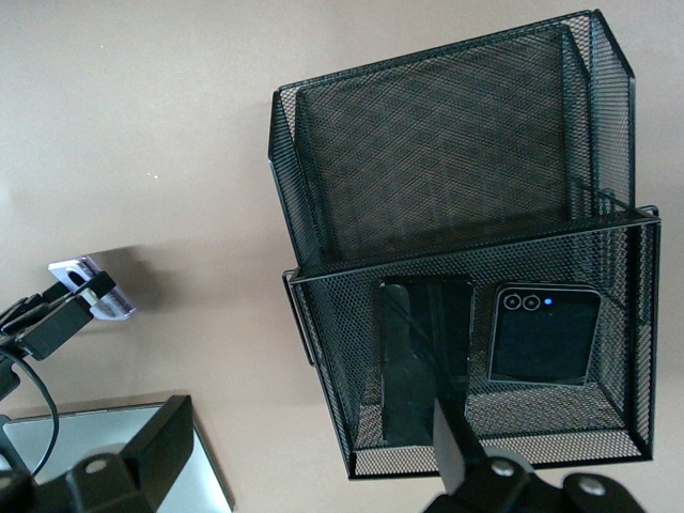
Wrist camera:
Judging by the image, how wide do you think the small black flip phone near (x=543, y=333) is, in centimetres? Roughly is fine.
Width-wise, the small black flip phone near (x=543, y=333) comes in at 7 cm.
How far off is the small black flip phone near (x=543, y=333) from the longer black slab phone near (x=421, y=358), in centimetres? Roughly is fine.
The straight-line distance between the longer black slab phone near (x=421, y=358) and the small black flip phone near (x=543, y=333) is 9 cm.
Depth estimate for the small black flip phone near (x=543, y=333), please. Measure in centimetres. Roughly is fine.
The small black flip phone near (x=543, y=333) lies at roughly 30 cm from the camera.
